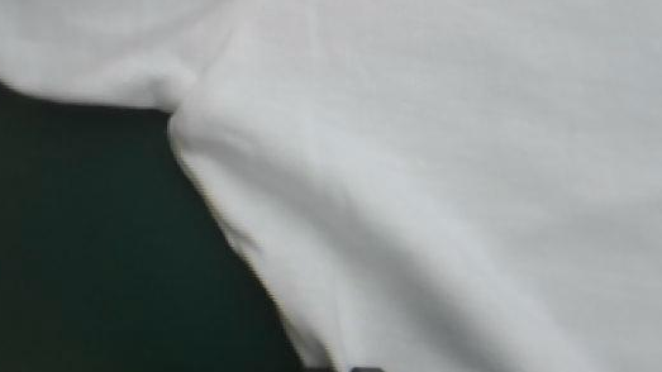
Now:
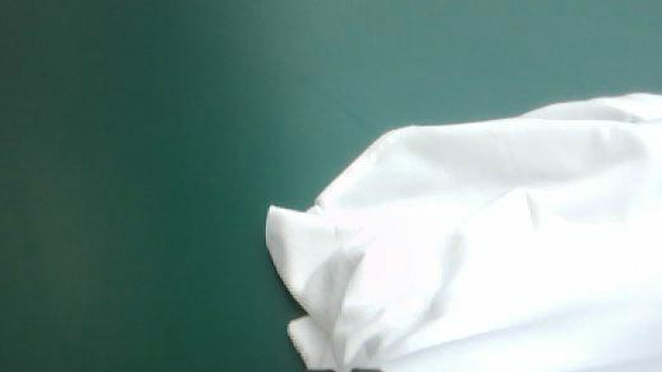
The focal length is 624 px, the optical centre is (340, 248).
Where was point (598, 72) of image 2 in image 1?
out of view
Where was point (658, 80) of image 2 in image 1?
out of view
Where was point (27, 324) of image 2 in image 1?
out of view
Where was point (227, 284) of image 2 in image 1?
out of view
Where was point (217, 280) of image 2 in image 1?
out of view
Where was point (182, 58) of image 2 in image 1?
out of view
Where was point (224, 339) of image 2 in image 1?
out of view
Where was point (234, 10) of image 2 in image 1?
out of view
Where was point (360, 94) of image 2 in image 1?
out of view
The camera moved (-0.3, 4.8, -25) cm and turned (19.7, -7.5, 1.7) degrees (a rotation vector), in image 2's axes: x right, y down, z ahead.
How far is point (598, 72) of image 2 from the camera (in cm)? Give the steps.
In image 1: out of view, so can't triangulate
Estimated depth ~ 39.6 cm
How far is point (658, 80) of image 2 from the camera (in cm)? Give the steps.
In image 1: out of view, so can't triangulate
Estimated depth ~ 39.2 cm
